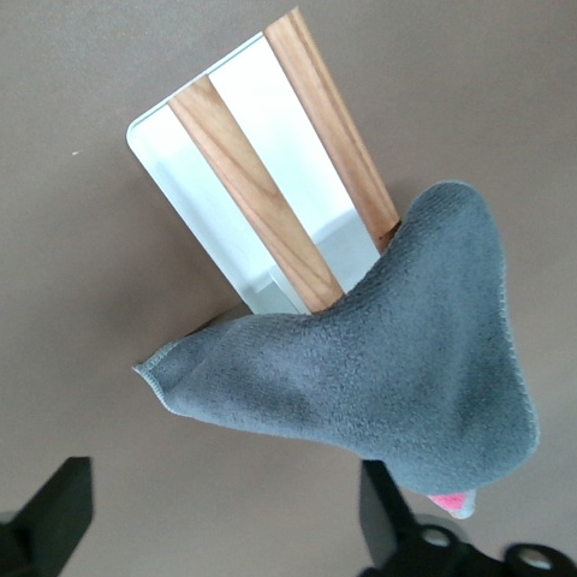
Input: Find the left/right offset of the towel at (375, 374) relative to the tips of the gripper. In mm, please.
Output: 54 millimeters right
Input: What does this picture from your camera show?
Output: It shows a grey-blue cloth draped over part of a white tray-like object with two wooden bars, on a plain brownish surface, with my black gripper fingers at the bottom.
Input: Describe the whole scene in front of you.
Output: A grey-blue cloth lies crumpled on a plain brownish surface, partly covering a shallow white tray-like object. Two light wooden bars lie across the white object, and a small bit of pink and white shows at the cloth's lower edge. The dark fingers of my gripper are visible along the bottom of the view.
